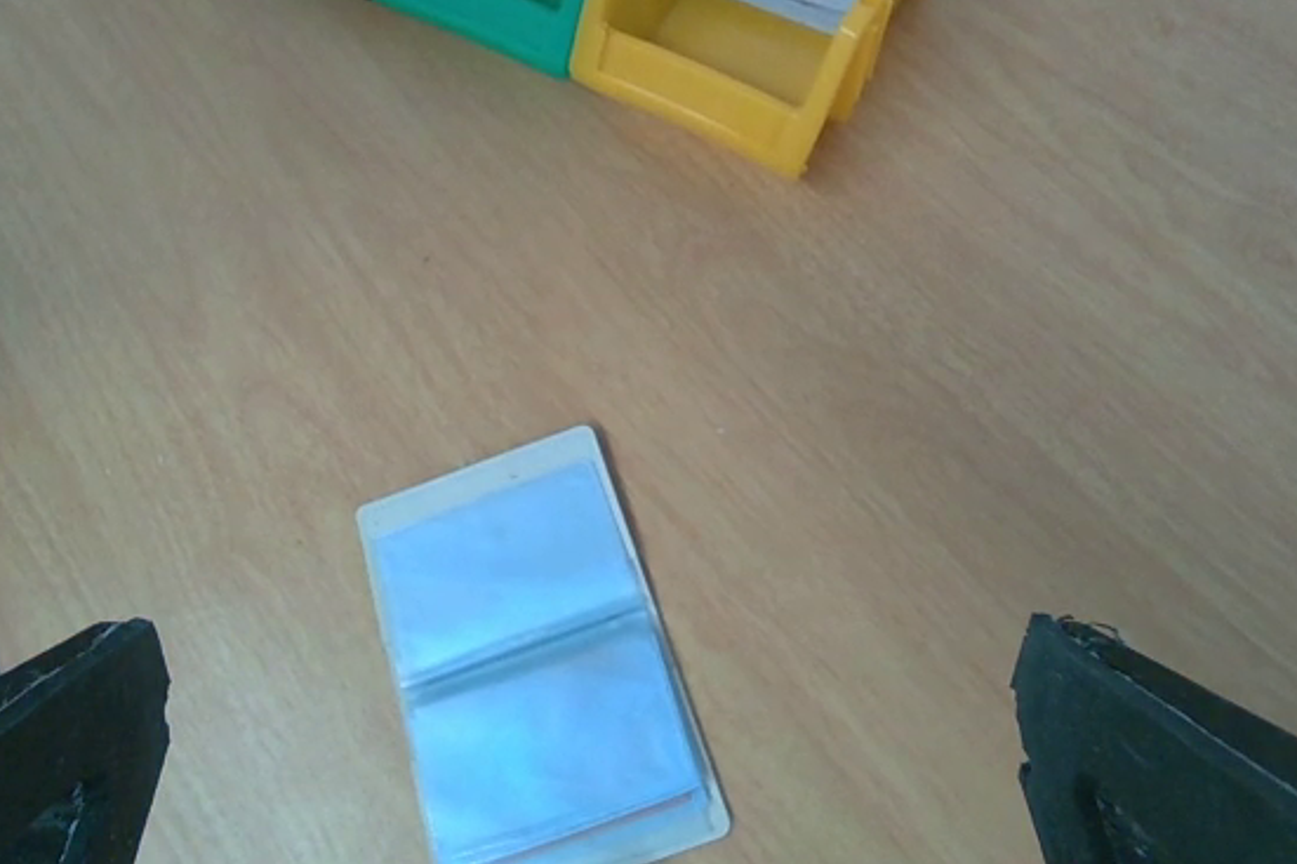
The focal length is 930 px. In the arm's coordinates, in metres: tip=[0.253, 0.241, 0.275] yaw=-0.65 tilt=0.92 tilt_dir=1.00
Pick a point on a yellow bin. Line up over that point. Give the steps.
Yellow bin: pixel (763, 62)
Where the gripper would land: (667, 770)
Error right in the picture ≈ 0.058 m
Error up in the picture ≈ 0.315 m
Picture right, in the arm's axes = (cos(yaw), sin(yaw)) = (cos(-0.65), sin(-0.65)) = (0.796, -0.605)
Picture up, in the arm's axes = (-sin(yaw), cos(yaw)) = (0.605, 0.796)
Move = error right * picture right + error up * picture up = 0.058 * (0.796, -0.605) + 0.315 * (0.605, 0.796) = (0.237, 0.216) m
New position = tip + move = (0.253, 0.241) + (0.237, 0.216) = (0.490, 0.457) m
Distance to move = sqrt(0.237^2 + 0.216^2) = 0.321 m
Already lined up (within 0.02 m)? 0.321 >= 0.02, so no
